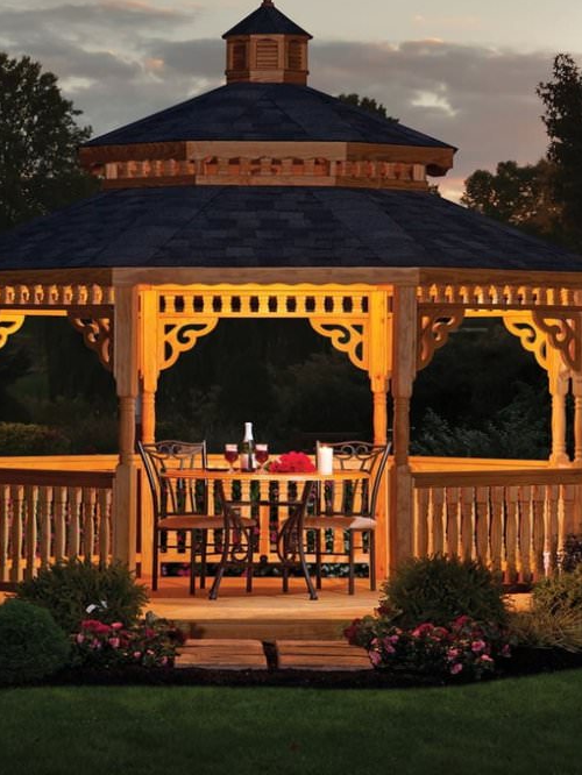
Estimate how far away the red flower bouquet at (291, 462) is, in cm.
1549.2
